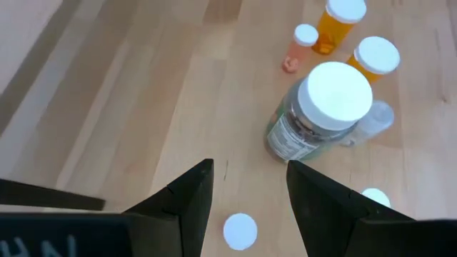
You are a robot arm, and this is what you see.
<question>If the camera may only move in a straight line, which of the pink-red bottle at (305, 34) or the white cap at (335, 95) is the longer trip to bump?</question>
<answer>The pink-red bottle.</answer>
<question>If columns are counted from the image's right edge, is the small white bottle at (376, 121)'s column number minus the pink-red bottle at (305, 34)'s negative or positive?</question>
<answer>Negative.</answer>
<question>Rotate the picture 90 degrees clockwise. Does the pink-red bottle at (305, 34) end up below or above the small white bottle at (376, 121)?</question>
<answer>Above.</answer>
